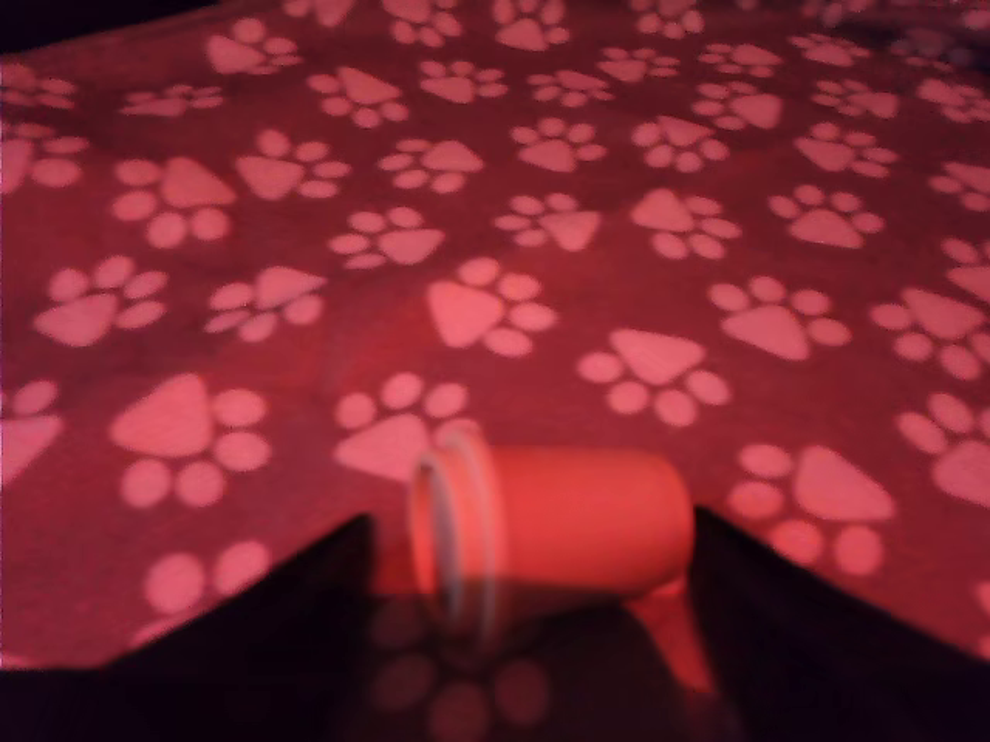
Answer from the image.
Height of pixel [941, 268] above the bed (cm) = 0.0
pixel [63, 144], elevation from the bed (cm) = 1.6
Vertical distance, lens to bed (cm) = 12.1
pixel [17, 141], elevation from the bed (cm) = 1.8
